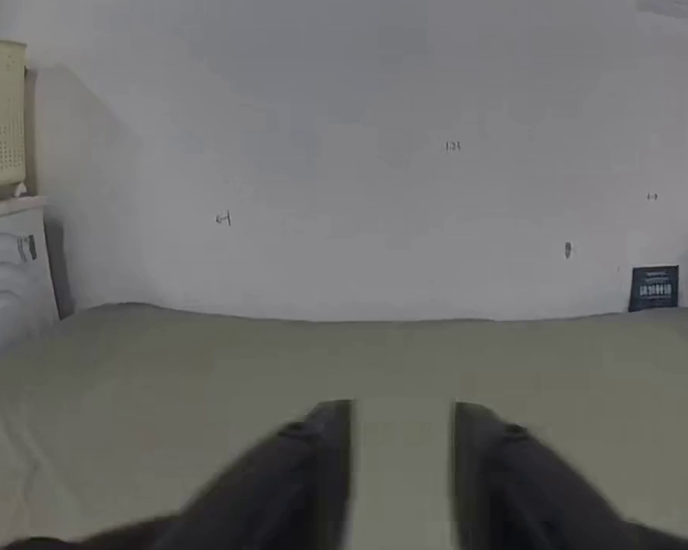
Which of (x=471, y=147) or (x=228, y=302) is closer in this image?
(x=471, y=147)

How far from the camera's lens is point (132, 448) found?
64.2 cm

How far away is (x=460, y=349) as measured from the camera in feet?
3.25

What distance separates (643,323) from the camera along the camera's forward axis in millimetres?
1000

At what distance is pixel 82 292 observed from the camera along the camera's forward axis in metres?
1.40

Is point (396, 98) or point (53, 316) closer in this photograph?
point (396, 98)

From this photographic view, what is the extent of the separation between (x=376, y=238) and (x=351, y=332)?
0.882 feet

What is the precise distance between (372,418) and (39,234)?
3.797 feet

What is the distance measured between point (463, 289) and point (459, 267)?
0.220 ft

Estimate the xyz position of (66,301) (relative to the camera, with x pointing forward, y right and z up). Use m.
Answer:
(1.418, -1.010, -0.119)

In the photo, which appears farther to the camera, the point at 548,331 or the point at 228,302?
the point at 228,302

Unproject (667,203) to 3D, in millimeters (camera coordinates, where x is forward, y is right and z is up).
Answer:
(1060, 959, 194)

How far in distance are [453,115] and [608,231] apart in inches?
22.36

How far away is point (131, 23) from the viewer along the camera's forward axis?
1.13 m

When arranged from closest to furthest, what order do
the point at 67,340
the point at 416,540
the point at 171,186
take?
the point at 416,540 < the point at 67,340 < the point at 171,186

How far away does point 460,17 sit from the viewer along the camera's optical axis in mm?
1011

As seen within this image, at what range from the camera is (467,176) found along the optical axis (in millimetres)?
1127

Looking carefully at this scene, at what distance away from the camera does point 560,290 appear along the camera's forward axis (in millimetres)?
1176

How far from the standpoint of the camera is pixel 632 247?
111.4 cm

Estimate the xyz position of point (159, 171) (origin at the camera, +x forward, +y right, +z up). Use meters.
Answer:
(1.241, -0.563, 0.296)

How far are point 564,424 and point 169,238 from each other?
115.8 cm

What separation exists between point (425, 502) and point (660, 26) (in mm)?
1367

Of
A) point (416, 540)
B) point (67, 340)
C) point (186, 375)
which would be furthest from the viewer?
point (67, 340)
